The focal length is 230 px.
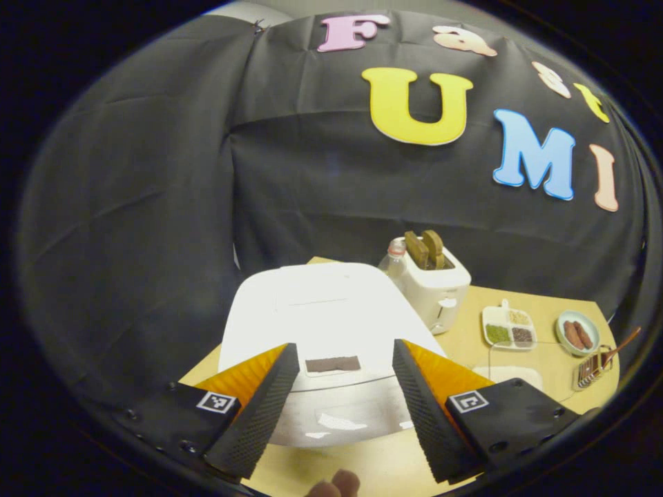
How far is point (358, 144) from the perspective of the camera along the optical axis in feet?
2.02

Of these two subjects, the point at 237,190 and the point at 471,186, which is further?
the point at 237,190

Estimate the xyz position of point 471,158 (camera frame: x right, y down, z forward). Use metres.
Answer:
(0.419, -0.315, 0.516)

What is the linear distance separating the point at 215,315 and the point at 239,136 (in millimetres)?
826

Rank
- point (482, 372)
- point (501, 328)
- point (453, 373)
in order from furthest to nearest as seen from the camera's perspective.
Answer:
point (501, 328) > point (482, 372) > point (453, 373)

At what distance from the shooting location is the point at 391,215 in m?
0.68

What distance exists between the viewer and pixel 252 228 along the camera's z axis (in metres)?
0.89

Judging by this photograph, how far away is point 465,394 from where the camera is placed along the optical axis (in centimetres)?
6.2

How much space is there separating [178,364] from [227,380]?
0.84 metres

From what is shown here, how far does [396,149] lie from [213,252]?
762 millimetres

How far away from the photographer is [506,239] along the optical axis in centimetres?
57.3

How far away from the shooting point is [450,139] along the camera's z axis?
1.686ft

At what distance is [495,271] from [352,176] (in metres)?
0.64

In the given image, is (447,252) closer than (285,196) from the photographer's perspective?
Yes

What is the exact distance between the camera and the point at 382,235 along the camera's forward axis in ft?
2.37

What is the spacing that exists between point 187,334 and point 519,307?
1.15 meters

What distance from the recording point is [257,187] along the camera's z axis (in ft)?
2.59

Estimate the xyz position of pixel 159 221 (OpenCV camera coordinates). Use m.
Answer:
(-0.546, -0.097, 0.537)

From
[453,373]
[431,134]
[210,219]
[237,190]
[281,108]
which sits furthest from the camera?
[237,190]

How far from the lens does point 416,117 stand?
0.53m

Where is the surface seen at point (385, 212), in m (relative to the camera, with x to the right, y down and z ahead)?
(0.174, -0.131, 0.686)

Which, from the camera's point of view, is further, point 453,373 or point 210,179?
point 210,179

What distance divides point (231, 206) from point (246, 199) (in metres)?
0.07
